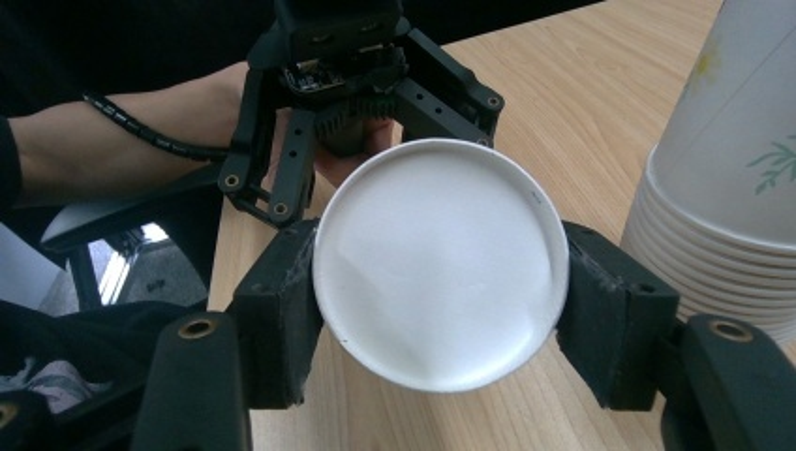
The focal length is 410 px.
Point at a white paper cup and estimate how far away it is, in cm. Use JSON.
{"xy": [440, 260], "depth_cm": 8.8}
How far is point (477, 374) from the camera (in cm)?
8.5
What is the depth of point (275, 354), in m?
0.07
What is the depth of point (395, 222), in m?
0.09
